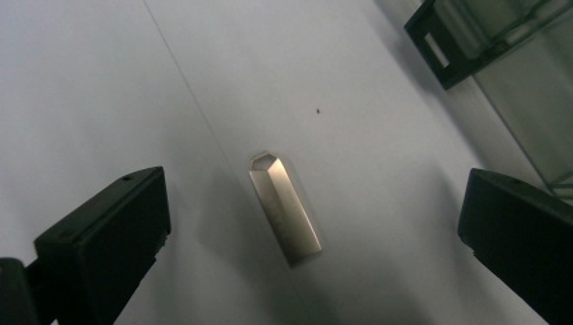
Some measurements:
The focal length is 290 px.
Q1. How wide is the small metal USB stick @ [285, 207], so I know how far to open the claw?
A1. ~12 mm

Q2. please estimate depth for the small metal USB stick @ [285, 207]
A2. ~104 mm

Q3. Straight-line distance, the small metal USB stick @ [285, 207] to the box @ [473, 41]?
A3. ~75 mm

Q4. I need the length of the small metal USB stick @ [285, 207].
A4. ~39 mm

